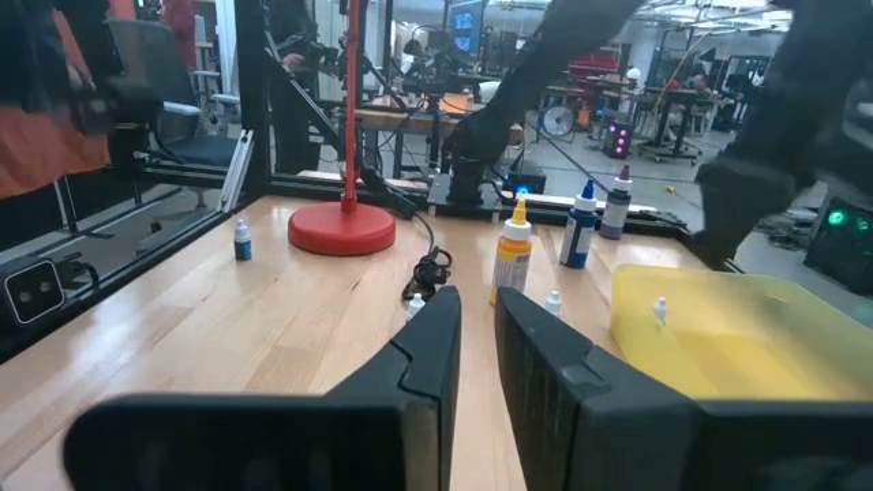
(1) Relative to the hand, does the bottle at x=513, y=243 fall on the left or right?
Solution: Right, no doubt.
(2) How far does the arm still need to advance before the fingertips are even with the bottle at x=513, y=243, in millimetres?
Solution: Roughly 327 mm ahead of the tips.
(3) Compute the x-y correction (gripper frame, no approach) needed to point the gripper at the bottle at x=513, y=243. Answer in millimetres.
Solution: Move 67 mm right and 99 mm down.
